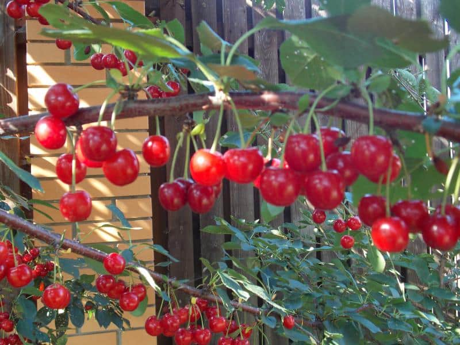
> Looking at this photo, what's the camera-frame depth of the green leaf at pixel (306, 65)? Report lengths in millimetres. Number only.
377
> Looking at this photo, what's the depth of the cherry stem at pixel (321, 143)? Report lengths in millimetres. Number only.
342
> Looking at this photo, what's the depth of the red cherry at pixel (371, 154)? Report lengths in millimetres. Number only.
330
